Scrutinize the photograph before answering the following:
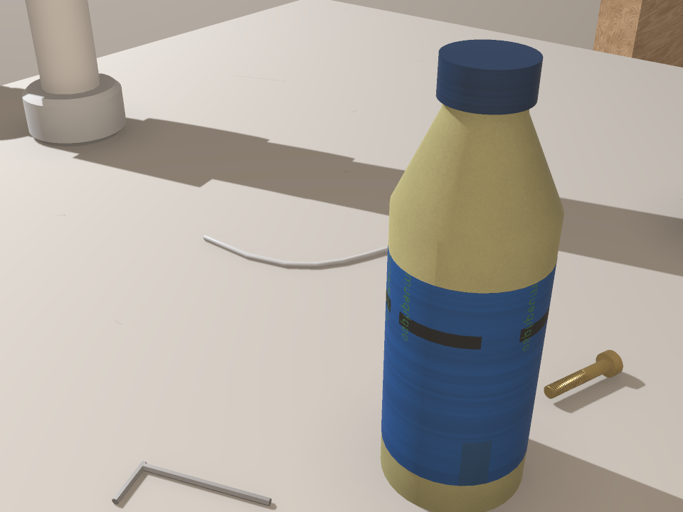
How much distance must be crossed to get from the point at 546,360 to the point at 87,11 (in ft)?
1.30

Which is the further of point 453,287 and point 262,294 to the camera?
point 262,294

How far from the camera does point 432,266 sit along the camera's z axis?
247mm

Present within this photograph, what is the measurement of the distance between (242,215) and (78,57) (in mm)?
184

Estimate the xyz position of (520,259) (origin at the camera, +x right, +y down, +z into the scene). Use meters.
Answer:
(0.053, 0.001, 0.243)

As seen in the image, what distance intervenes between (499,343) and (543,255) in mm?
32

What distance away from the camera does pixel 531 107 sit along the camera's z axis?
0.23m

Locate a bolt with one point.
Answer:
(602, 366)

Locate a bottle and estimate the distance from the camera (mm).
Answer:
(469, 285), 246 mm

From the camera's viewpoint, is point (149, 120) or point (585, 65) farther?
point (585, 65)

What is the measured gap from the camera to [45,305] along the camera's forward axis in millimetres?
411

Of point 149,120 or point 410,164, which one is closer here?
point 410,164

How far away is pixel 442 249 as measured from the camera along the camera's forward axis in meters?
0.24

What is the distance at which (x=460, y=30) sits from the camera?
854 mm

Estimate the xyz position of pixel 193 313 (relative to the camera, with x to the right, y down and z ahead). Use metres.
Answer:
(-0.073, 0.029, 0.405)

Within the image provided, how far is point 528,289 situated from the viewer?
0.25 metres

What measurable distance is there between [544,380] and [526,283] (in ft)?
0.41

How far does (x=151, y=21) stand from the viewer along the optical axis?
3.24 meters

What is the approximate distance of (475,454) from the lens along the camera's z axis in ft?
0.92
